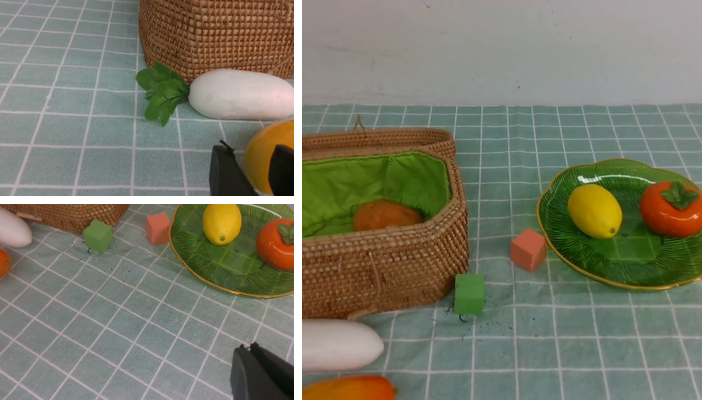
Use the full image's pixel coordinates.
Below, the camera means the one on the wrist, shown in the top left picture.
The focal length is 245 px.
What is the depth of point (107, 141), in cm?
23.8
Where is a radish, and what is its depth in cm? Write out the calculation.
Pixel: (243, 95)
Edges: (146, 94), (292, 86)
Span in the image = √((292 - 146)² + (94 - 86)²) = 146 px
Actual span ≈ 16.0 cm
Depth = focal length · actual span / span in the image = 245 · 16.0 / 146 = 26.8 cm
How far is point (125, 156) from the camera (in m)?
0.229
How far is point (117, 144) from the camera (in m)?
0.237
